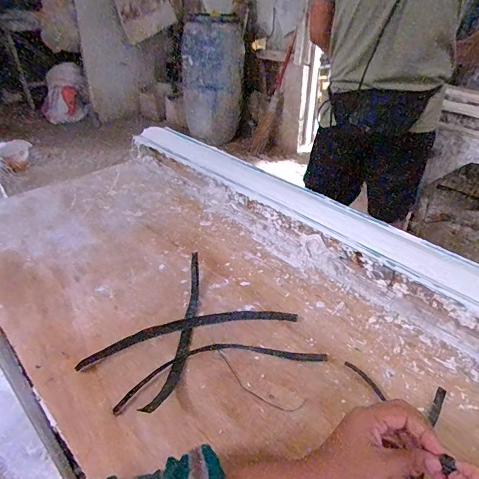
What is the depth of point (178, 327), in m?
0.523
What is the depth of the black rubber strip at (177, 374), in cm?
49.1
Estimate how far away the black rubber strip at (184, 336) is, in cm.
52.3
